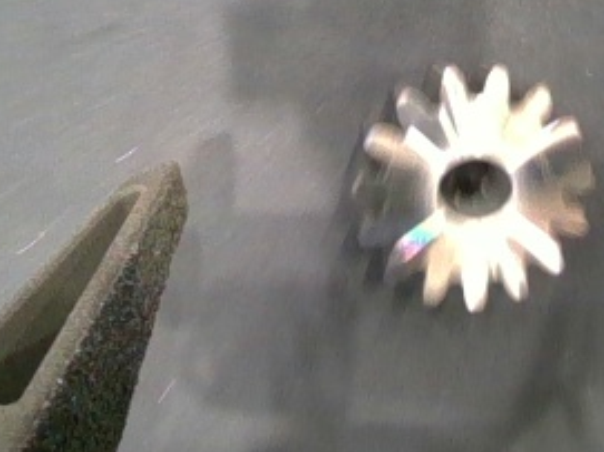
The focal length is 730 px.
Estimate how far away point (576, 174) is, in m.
0.174
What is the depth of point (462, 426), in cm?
19.9
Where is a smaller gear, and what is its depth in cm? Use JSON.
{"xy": [473, 181], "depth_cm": 16.1}
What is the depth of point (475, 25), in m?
0.170
